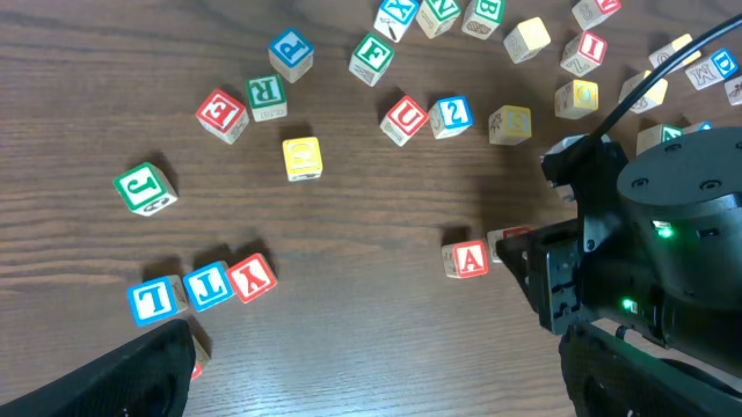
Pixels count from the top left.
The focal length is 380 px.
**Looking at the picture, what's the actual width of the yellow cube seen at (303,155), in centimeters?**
2.9

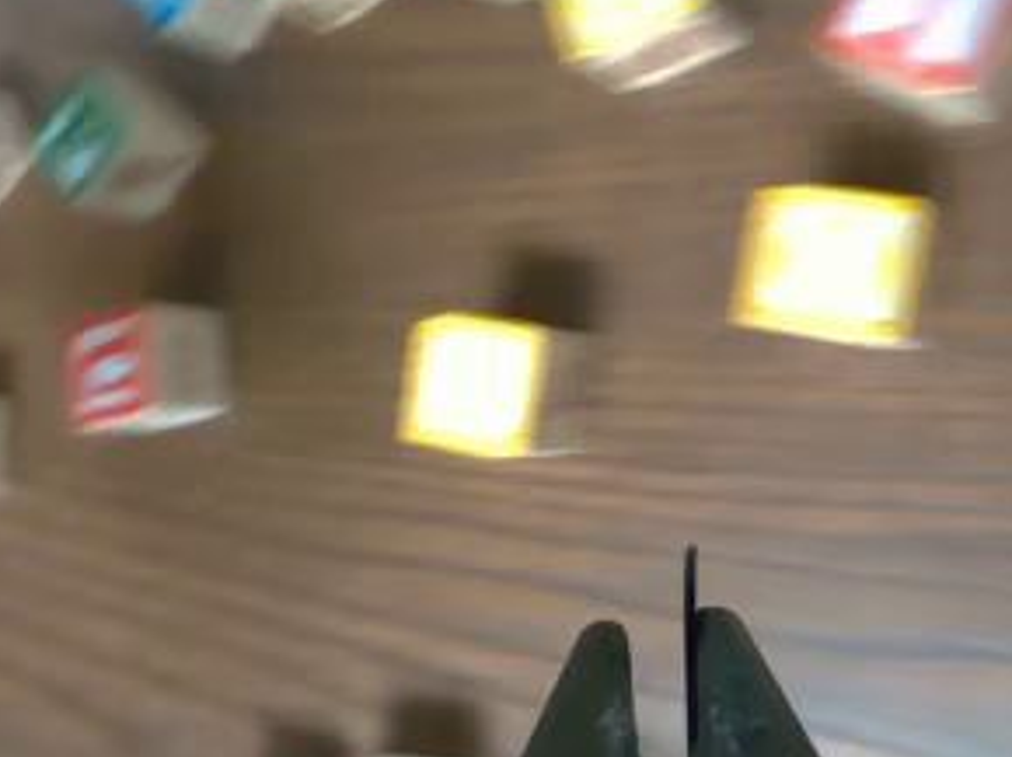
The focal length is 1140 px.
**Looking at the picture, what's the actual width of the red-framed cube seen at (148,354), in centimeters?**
4.3

